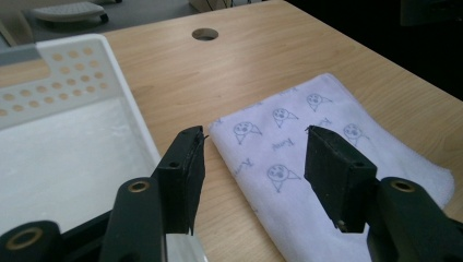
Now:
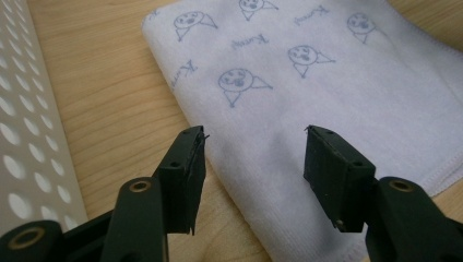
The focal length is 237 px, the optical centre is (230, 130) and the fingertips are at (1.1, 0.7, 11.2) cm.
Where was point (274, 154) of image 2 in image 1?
[306, 222]
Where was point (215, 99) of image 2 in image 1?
[267, 186]
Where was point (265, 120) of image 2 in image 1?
[299, 201]
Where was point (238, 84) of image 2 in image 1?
[280, 176]
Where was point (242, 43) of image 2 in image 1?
[279, 145]
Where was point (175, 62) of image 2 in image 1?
[237, 159]
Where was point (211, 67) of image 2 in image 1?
[261, 163]
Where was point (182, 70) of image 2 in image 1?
[243, 165]
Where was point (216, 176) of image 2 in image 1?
[267, 234]
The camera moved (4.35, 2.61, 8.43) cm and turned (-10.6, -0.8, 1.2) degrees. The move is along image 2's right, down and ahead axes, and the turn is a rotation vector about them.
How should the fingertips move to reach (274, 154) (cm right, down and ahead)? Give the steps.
Same point in image 1: (306, 222)
Lens distortion: small
With the camera's turn undone = (306, 222) rotated by (10.6, 0.8, -1.2) degrees = (307, 173)
Parallax in x = 307 - 274 = 33 px
Pixels from centre = 307 - 230 = 77 px
Depth = (focal length × move right - pixels from centre × move ahead) / parallax = (237 × 4.35 - 77 × 8.43) / 33 = (1030.95 - 649.11) / 33 = 381.84 / 33 = 11.6 cm
Right of the camera = (x - centre x) × depth / focal length = (274 - 230) × 11.6 / 237 = 2.2 cm
Down from the camera = (y - centre y) × depth / focal length = (154 - 130) × 11.6 / 237 = 1.2 cm
Offset = (right, down, depth) - fingertips = (2.2, 1.2, 11.6) - (1.1, 0.7, 11.2) = (1.1, 0.5, 0.4) cm
Between the fingers? yes
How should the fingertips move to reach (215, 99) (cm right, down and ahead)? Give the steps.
Same point in image 1: (267, 186)
Lens distortion: small
With the camera's turn undone = (267, 186) rotated by (10.6, 0.8, -1.2) degrees = (270, 140)
Parallax in x = 270 - 215 = 55 px
Pixels from centre = 270 - 230 = 40 px
Depth = (focal length × move right - pixels from centre × move ahead) / parallax = (237 × 4.35 - 40 × 8.43) / 55 = (1030.95 - 337.2) / 55 = 693.75 / 55 = 12.6 cm
Right of the camera = (x - centre x) × depth / focal length = (215 - 230) × 12.6 / 237 = -0.8 cm
Down from the camera = (y - centre y) × depth / focal length = (99 - 130) × 12.6 / 237 = -1.6 cm
Offset = (right, down, depth) - fingertips = (-0.8, -1.6, 12.6) - (1.1, 0.7, 11.2) = (-1.9, -2.3, 1.4) cm
Between the fingers? no
